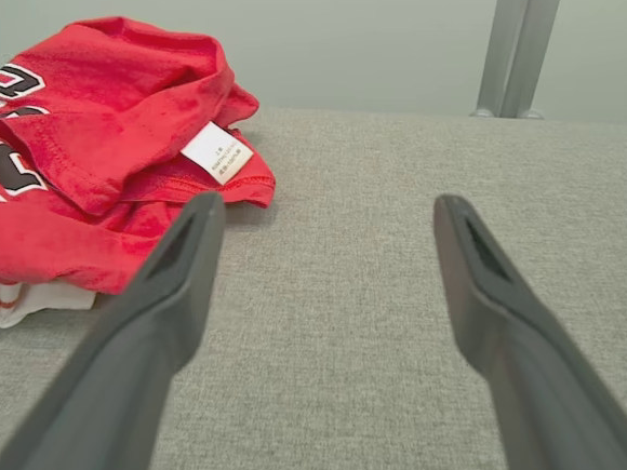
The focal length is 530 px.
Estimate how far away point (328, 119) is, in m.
0.418
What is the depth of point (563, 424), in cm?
6.2
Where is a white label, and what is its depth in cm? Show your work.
Location: (213, 149)
Endpoints: (197, 136), (239, 170)
Size in pixels = sqrt((239 - 197)^2 + (170 - 136)^2) = 54 px
Actual size ≈ 3.0 cm
Distance = focal length * actual size / size in pixels = 530 * 3.0 / 54 = 29.4 cm
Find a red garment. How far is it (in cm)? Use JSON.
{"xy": [75, 182], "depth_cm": 26.3}
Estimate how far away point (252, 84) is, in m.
0.730
